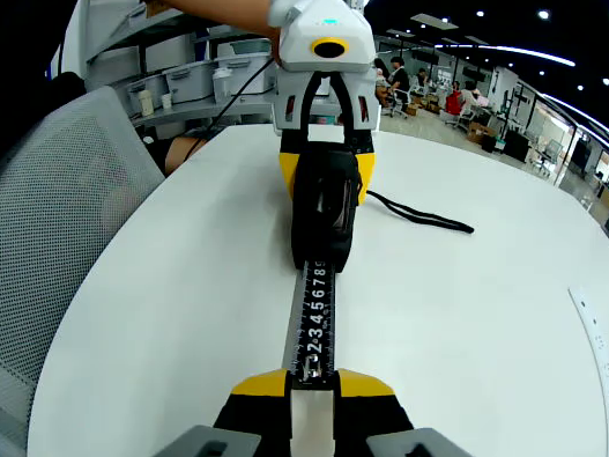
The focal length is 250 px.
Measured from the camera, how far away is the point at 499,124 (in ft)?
10.565

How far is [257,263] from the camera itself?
19.9cm

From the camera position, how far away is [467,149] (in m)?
3.024

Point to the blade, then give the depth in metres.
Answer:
(316, 310), 0.147 metres

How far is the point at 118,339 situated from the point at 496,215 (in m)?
0.465

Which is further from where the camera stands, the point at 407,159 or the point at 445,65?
the point at 445,65

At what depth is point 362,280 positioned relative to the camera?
7.37 inches

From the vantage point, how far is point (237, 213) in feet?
0.833

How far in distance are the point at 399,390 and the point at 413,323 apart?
0.174ft

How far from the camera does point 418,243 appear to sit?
0.735 ft

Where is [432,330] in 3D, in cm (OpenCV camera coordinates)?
(9.4, 7.3, 15.0)

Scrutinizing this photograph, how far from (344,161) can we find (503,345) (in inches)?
7.69

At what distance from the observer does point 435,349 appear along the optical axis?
138mm

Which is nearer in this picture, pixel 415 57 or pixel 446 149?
pixel 446 149

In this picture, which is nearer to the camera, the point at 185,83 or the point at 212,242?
the point at 212,242

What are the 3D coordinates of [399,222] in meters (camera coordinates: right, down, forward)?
(0.102, -0.008, 0.249)

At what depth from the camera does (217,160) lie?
37.0cm

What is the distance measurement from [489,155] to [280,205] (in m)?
4.297
